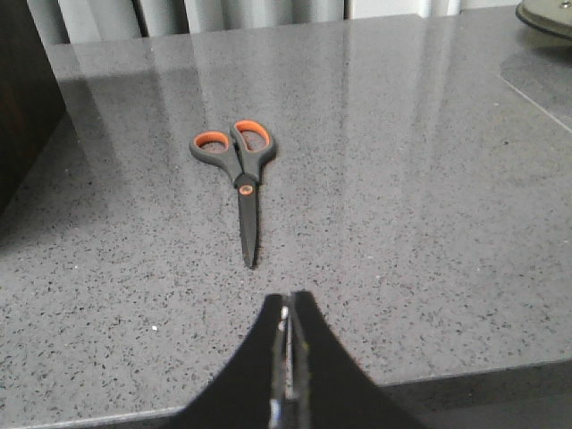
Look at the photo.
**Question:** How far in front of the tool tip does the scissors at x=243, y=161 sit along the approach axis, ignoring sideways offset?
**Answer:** 27.5cm forward.

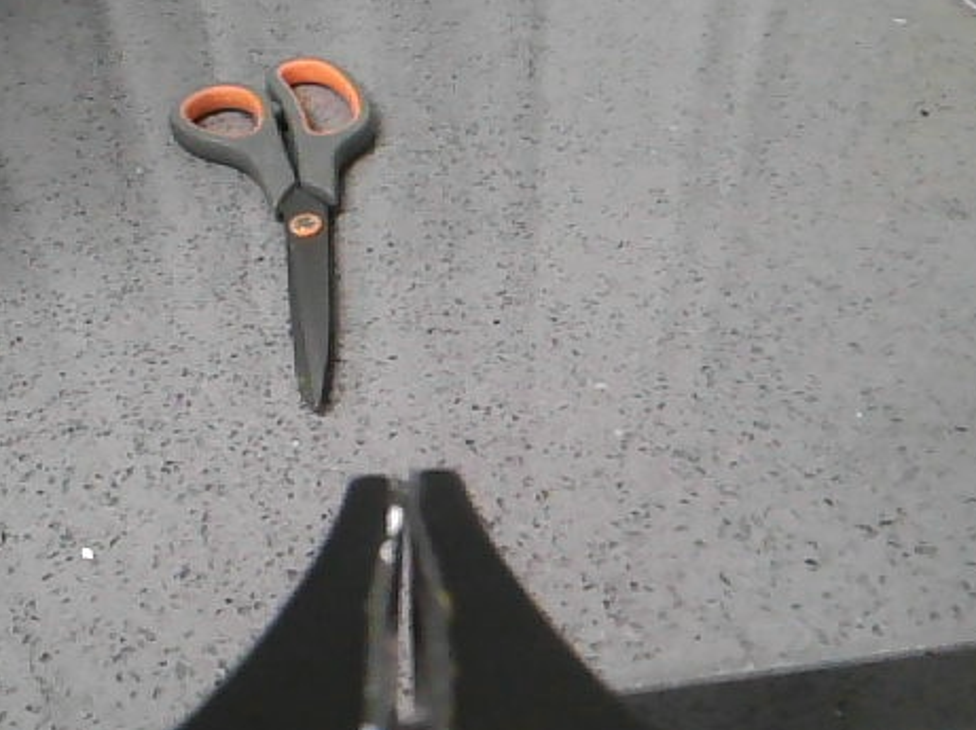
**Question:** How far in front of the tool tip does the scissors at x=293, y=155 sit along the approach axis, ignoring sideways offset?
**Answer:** 29.0cm forward.

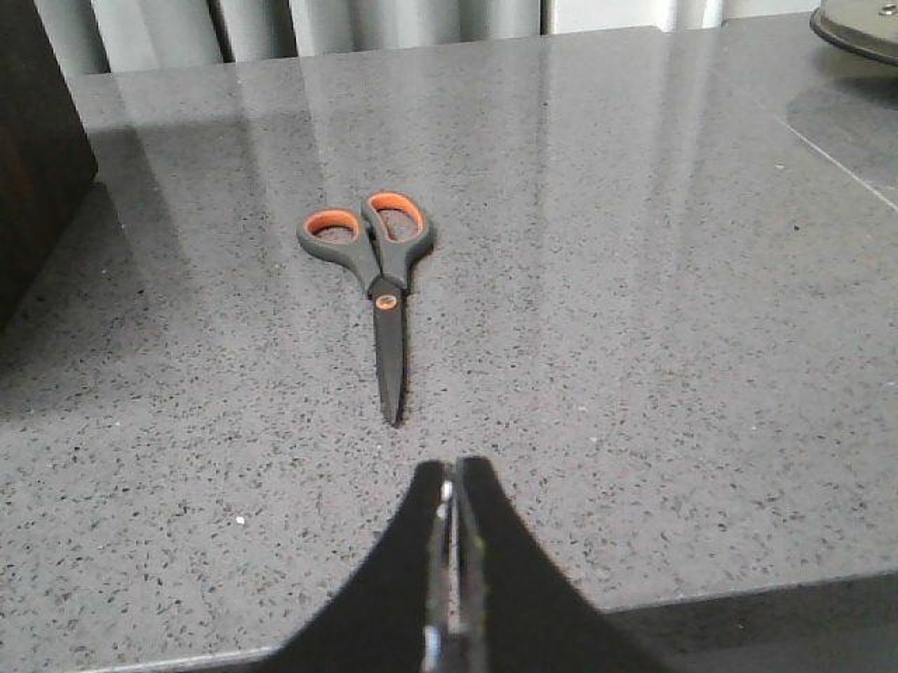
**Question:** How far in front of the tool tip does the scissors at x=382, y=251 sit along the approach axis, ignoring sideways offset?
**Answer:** 28.0cm forward.

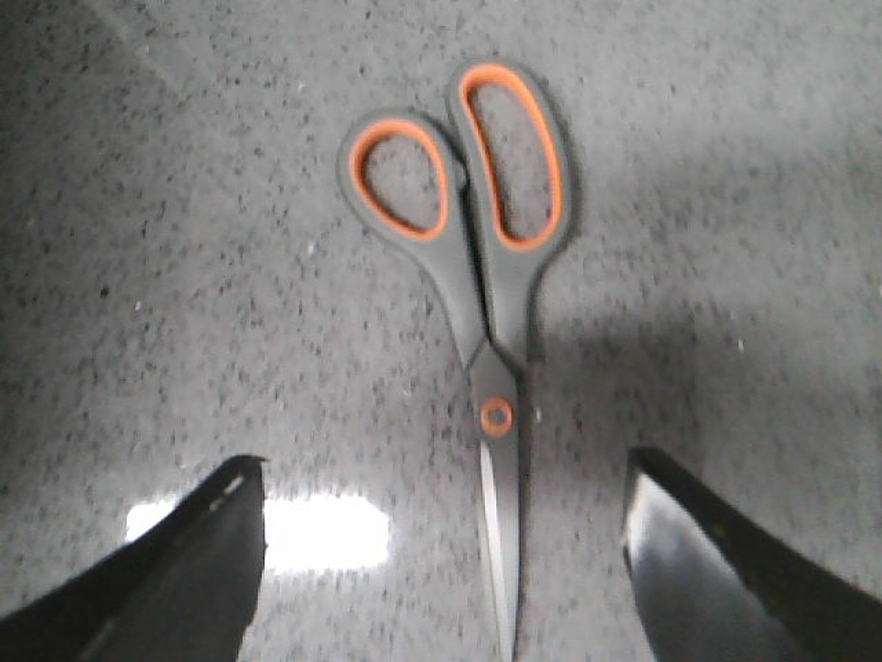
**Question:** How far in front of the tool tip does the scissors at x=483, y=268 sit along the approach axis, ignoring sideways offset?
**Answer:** 12.2cm forward.

